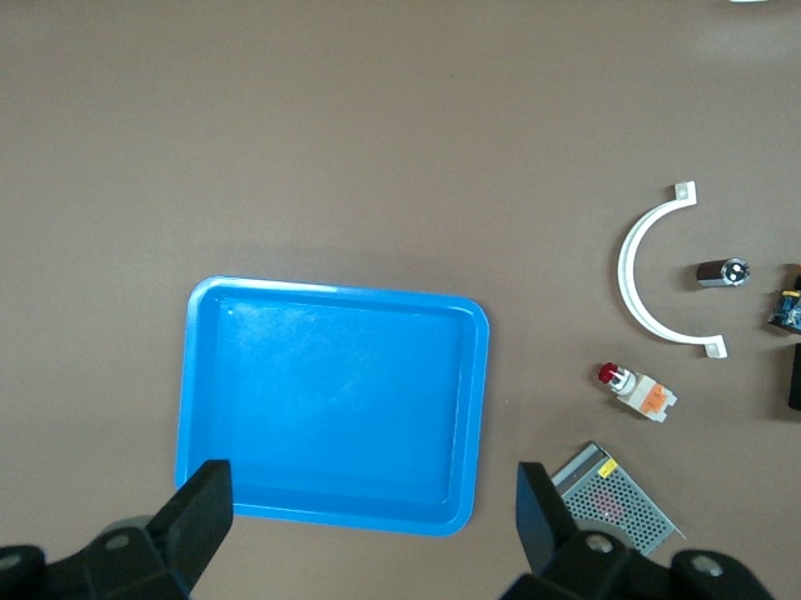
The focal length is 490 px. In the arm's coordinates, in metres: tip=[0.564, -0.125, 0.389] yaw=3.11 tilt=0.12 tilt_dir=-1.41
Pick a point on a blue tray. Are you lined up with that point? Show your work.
Blue tray: at (338, 396)
Where the gripper would land: (404, 368)
Error right in the picture ≈ -0.077 m
Error up in the picture ≈ -0.031 m
Picture right, in the arm's axes = (cos(yaw), sin(yaw)) = (cos(3.11), sin(3.11)) = (-1.000, 0.032)
Picture up, in the arm's axes = (-sin(yaw), cos(yaw)) = (-0.032, -1.000)
Move = error right · picture right + error up · picture up = -0.077 · (-1.000, 0.032) + (-0.031) · (-0.032, -1.000) = (0.078, 0.029) m
New position = tip + move = (0.564, -0.125) + (0.078, 0.029) = (0.642, -0.096) m
Distance to move = √(0.078² + 0.029²) = 0.083 m
Lined up (within 0.02 m)? 0.083 ≥ 0.02, so no
